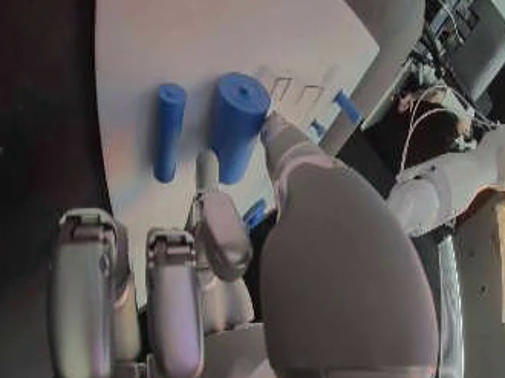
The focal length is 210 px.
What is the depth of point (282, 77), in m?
0.137
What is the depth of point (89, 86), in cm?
6.8
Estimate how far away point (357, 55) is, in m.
0.230
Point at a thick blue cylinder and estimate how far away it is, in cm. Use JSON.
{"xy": [172, 100], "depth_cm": 8.7}
